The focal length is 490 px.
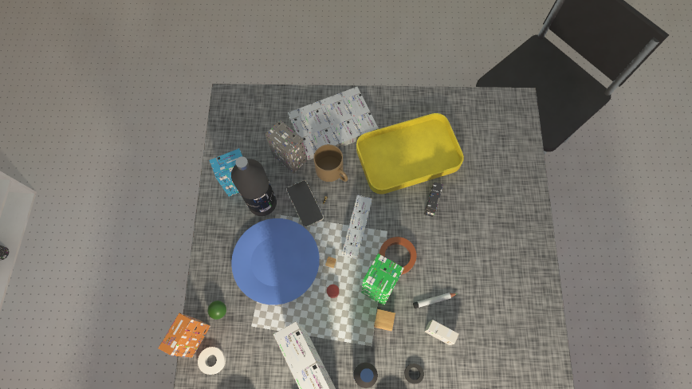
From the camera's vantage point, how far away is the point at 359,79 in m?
2.669

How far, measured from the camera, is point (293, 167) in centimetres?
151.8

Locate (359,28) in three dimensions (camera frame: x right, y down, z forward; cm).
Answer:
(7.4, -94.0, 278.2)

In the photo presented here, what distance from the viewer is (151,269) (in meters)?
2.323

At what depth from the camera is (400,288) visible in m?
1.426

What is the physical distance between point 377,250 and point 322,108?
0.493 m

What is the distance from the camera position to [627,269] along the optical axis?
7.566ft

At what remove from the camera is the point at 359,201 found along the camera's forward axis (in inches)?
58.02

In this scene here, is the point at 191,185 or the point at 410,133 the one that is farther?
the point at 191,185

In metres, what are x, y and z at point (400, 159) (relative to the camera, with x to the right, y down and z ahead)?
(0.173, -0.113, 1.562)

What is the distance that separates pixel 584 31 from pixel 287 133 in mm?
1360

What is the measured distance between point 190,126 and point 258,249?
1.349 meters

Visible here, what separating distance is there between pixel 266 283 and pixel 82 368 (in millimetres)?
1298

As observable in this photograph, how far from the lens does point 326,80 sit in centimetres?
266.8

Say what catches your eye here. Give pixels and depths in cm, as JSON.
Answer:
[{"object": "bottle", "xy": [365, 375], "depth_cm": 113.0}, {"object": "ball", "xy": [217, 309], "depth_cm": 135.9}, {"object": "box", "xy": [442, 332], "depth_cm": 131.5}, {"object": "phone", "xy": [304, 203], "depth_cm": 150.7}]

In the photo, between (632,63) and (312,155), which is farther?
(632,63)

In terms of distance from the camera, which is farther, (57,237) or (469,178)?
(57,237)

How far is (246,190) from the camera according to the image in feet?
4.226
